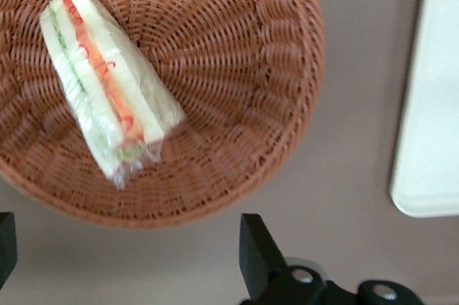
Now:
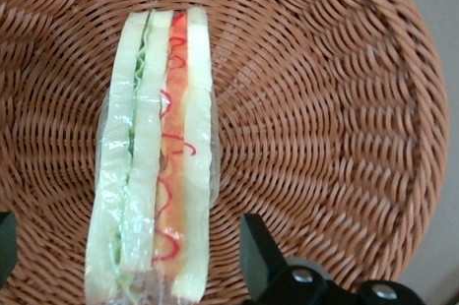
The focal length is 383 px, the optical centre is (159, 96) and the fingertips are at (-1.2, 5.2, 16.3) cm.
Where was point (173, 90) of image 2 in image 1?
[83, 39]
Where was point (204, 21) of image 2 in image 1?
out of view
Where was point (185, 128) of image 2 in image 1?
[102, 54]
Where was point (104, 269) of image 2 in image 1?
[104, 156]
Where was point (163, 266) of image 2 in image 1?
[131, 132]
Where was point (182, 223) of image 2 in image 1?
[127, 105]
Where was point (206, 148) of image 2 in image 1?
[118, 56]
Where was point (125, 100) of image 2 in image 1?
[65, 66]
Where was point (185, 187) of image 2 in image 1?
[119, 86]
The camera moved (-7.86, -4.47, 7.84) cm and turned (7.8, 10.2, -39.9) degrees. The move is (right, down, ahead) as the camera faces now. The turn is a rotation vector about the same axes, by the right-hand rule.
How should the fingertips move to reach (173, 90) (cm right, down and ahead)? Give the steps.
Match in image 1: (83, 39)
Lens distortion: small
Without the rotation = (83, 39) rotated by (-7.8, -10.2, 39.9) degrees = (56, 27)
Shift in x = 56 - 173 = -117 px
Pixels from centre = 56 - 159 = -103 px
Depth = (focal length * move right - pixels from centre * move ahead) / shift = (383 * (-7.86) - (-103) * 7.84) / (-117) = (-3010.38 - (-807.52)) / (-117) = -2202.86 / (-117) = 18.8 cm
Right of the camera = (x - centre x) * depth / focal length = (173 - 159) * 18.8 / 383 = 0.7 cm
Down from the camera = (y - centre y) * depth / focal length = (90 - 96) * 18.8 / 383 = -0.3 cm
Offset = (right, down, depth) - fingertips = (0.7, -0.3, 18.8) - (-1.2, 5.2, 16.3) = (1.9, -5.5, 2.5) cm
Would the fingertips close on that exact spot? no
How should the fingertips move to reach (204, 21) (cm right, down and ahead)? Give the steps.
Match in image 1: out of view, so can't triangulate
Estimated depth ~ 21.2 cm
Right of the camera = (x - centre x) * depth / focal length = (204 - 159) * 21.2 / 383 = 2.5 cm
Down from the camera = (y - centre y) * depth / focal length = (21 - 96) * 21.2 / 383 = -4.2 cm
Offset = (right, down, depth) - fingertips = (2.5, -4.2, 21.2) - (-1.2, 5.2, 16.3) = (3.7, -9.4, 4.9) cm
Would the fingertips close on that exact spot? no
